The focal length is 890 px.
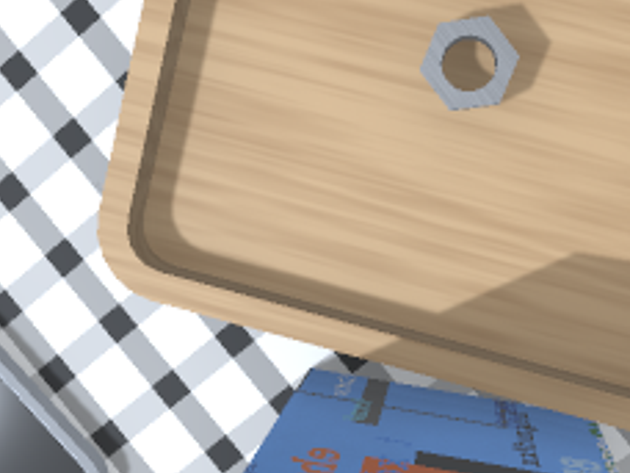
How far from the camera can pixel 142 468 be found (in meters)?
0.233

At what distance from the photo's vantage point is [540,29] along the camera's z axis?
0.659 feet

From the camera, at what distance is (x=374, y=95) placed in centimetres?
20.9

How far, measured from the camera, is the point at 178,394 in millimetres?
229

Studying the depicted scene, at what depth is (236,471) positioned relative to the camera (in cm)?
22.9

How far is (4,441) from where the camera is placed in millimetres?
229

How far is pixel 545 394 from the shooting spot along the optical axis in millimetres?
200

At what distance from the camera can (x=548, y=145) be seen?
0.204m
